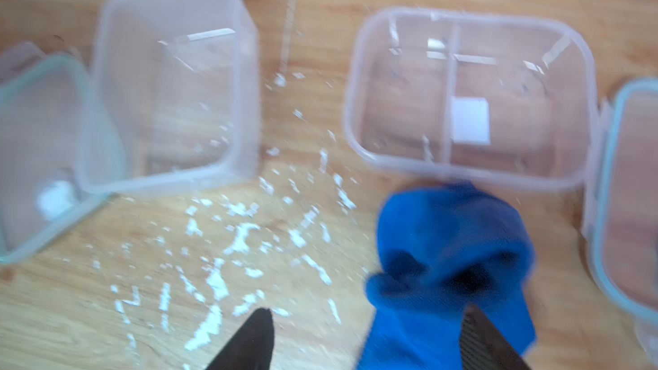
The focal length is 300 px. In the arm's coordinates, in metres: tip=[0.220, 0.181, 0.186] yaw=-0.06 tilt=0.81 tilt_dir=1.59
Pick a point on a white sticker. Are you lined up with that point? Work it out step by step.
White sticker: at (471, 122)
Spot straight below the gripper: (386, 287)
Gap right in the image ≈ 0.087 m
Gap up in the image ≈ 0.143 m
Image right, in the arm's axes = (cos(yaw), sin(yaw)) = (cos(-0.06), sin(-0.06)) = (0.998, -0.060)
Image up, in the arm's axes = (-sin(yaw), cos(yaw)) = (0.060, 0.998)
Move = gap right * image right + gap up * image up = 0.087 * (0.998, -0.060) + 0.143 * (0.060, 0.998) = (0.095, 0.137) m
Target = tip + move = (0.220, 0.181) + (0.095, 0.137) = (0.315, 0.318) m
Length of the move = sqrt(0.095^2 + 0.137^2) = 0.167 m
Lined up (within 0.02 m)? 0.167 >= 0.02, so no
